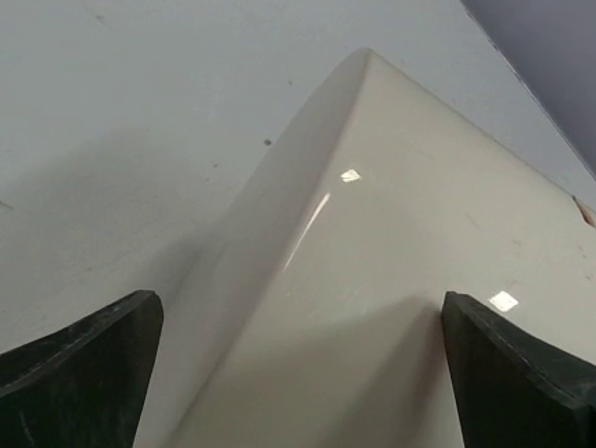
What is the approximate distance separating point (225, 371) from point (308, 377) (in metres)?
0.021

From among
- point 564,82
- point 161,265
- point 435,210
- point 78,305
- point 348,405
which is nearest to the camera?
point 348,405

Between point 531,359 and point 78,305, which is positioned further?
point 78,305

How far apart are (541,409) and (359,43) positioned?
20.88 inches

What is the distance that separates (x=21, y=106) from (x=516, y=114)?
0.533m

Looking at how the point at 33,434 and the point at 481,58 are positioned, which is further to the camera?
the point at 481,58

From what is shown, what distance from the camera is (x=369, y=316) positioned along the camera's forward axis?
0.467 feet

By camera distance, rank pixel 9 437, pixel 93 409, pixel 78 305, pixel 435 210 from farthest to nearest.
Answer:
pixel 78 305 → pixel 435 210 → pixel 93 409 → pixel 9 437

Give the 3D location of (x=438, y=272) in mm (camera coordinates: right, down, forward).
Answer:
(40, 14, 154)

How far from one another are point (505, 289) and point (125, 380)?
0.110m

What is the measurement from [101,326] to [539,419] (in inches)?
3.40

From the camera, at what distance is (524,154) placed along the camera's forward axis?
62.9 cm

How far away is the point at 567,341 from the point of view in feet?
0.539

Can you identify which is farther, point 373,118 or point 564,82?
point 564,82

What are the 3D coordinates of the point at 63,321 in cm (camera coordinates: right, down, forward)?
(-14.4, 6.0, 33.5)

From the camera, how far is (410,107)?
0.184m

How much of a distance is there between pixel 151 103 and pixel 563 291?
13.40 inches

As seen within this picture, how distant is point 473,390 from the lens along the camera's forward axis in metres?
0.118

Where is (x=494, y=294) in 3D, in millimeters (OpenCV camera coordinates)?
(58, 21, 159)

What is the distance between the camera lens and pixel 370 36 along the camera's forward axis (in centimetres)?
57.9

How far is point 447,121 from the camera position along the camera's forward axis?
0.628ft

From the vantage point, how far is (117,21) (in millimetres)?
438

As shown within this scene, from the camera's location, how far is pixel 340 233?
0.478 ft
